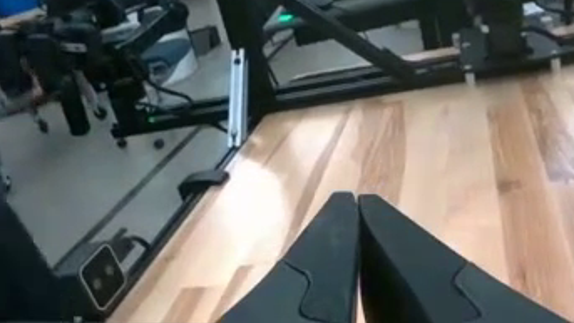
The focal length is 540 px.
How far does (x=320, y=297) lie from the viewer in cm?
6.7

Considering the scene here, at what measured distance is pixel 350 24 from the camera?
3.573 ft

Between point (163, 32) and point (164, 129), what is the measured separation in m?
0.192

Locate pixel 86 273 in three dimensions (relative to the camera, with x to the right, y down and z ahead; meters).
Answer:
(-0.161, 0.089, 0.450)

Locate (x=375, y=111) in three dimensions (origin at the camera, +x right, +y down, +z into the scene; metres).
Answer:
(0.119, -0.068, 0.722)

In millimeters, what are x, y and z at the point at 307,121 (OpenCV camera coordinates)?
(29, -57, 759)

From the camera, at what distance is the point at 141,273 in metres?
0.515

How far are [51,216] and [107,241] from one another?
2.430 m

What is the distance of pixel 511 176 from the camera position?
19.21 inches

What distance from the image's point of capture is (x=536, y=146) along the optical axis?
0.524 meters

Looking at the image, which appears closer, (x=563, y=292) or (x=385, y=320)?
(x=385, y=320)

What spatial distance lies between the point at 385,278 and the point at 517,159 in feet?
1.564

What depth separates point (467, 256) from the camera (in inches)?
16.08

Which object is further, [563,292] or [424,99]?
[424,99]

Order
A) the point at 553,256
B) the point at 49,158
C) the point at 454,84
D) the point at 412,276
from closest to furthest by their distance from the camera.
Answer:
1. the point at 412,276
2. the point at 553,256
3. the point at 454,84
4. the point at 49,158

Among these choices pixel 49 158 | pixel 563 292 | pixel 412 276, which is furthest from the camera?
pixel 49 158

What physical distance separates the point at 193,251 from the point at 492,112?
0.366m

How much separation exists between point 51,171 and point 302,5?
3.005 meters

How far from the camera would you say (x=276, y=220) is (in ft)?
1.756

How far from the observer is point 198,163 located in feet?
2.364

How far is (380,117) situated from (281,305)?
0.643 metres

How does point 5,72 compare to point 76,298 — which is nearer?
point 76,298

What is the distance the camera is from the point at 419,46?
42.65 inches
